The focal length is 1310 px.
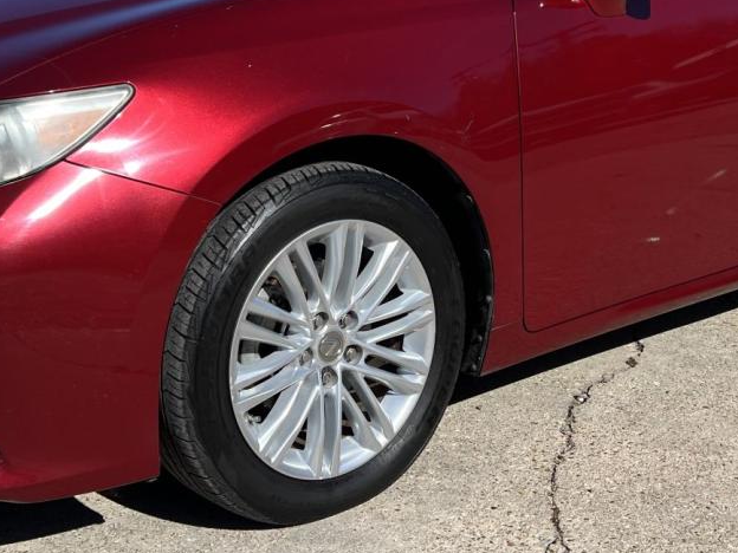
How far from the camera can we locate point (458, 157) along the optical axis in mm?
2814

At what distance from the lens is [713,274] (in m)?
3.53

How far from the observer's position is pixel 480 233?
2.91 meters

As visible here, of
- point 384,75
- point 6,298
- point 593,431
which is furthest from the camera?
point 593,431

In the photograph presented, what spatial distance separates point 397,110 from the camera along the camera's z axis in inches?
106

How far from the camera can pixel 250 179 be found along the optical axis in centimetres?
251

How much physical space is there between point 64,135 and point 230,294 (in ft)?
1.44

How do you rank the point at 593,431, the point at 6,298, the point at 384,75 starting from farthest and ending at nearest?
the point at 593,431 → the point at 384,75 → the point at 6,298

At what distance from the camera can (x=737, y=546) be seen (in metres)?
2.73

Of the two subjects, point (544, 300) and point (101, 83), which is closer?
point (101, 83)

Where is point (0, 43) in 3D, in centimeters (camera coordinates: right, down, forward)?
(-72, -46, 253)

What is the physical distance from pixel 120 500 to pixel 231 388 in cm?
58

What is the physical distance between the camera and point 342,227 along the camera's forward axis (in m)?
2.69

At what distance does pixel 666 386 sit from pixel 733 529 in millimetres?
850

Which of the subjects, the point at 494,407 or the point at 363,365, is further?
the point at 494,407

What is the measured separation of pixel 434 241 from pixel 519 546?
66cm

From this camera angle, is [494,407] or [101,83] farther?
[494,407]

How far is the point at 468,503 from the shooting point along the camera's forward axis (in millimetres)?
2936

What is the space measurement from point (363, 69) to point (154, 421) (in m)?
0.82

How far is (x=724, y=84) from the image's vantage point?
3331 mm

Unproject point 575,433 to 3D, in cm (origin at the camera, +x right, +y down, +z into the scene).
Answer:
(52, 39, 332)

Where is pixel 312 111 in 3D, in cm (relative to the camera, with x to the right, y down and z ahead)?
(-11, -33, 256)

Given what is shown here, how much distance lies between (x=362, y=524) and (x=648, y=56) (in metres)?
1.31
